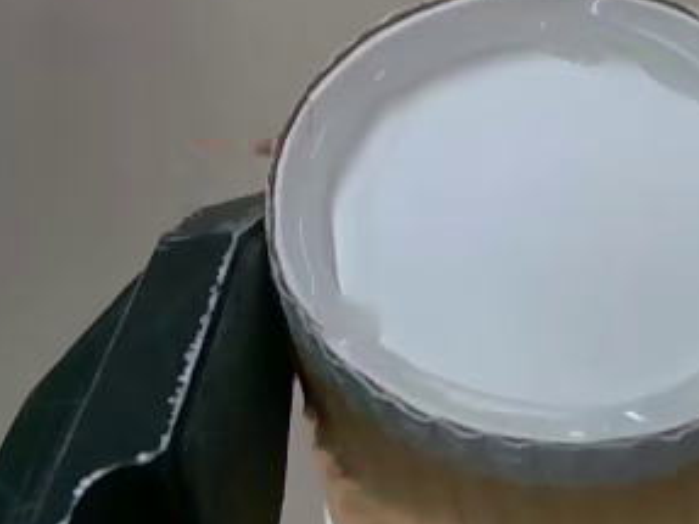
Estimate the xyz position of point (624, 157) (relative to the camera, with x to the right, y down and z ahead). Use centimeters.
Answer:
(2.6, -1.0, 8.8)

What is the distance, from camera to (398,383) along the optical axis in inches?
2.98

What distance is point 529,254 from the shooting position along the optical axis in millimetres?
83

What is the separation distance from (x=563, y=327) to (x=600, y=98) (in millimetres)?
26

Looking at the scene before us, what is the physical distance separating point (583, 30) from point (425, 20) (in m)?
0.02

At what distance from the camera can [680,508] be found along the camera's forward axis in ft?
0.26

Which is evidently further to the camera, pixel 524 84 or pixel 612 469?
pixel 524 84

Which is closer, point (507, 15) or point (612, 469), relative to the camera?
point (612, 469)

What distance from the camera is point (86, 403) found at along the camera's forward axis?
6.7 centimetres

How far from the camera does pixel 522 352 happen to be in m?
0.08

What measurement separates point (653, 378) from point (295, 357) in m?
0.03

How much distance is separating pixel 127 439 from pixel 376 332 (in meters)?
0.02

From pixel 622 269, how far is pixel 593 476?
0.060ft

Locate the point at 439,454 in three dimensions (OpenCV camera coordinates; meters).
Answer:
(0.007, 0.015, 0.076)

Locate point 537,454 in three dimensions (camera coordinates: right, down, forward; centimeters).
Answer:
(1.4, 1.4, 7.2)

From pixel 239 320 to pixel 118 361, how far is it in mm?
12

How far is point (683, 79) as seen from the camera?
91mm

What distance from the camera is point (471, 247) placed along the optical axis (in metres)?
0.08

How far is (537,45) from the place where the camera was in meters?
0.10

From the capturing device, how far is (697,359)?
0.244ft
